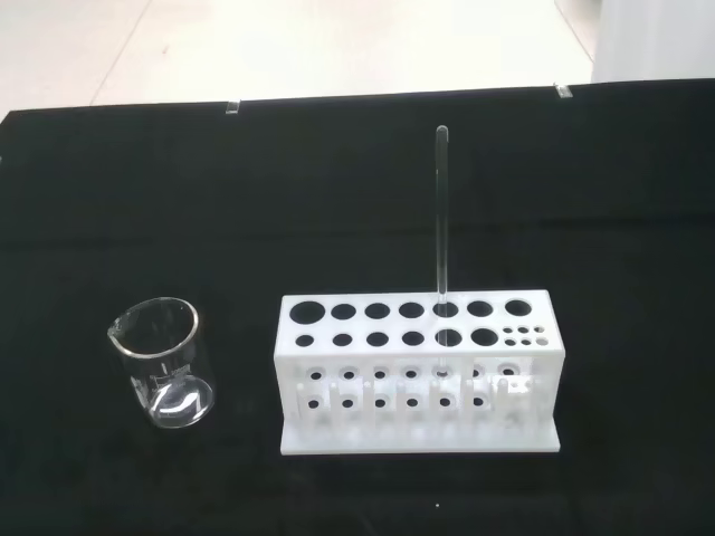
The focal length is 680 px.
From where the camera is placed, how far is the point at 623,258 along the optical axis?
74.7 centimetres

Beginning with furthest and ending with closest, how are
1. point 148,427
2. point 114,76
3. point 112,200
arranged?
point 114,76, point 112,200, point 148,427

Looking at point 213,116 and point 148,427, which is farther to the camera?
point 213,116

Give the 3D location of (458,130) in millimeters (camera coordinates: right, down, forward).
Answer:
(139, -198, 972)

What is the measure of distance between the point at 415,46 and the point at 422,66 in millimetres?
193

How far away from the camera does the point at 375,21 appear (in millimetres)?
3006

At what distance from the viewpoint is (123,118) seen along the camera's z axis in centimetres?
103.3

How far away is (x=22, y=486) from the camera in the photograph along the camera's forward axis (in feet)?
1.84

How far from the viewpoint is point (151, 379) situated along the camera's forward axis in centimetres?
55.1

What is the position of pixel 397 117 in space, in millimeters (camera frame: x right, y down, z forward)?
(53, -223, 1004)

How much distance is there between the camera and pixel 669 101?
3.310ft

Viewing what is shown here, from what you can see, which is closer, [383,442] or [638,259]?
[383,442]

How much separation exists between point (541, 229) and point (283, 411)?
0.38 meters

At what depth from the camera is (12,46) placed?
9.722ft

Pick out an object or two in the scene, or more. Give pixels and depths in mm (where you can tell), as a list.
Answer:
- white test tube rack [416, 370]: 560 mm
- empty clear glass beaker [163, 360]
- thin clear glass rod [441, 223]

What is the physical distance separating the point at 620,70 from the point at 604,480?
1323 millimetres

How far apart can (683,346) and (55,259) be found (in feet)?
2.19

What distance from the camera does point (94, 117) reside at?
104.0 centimetres
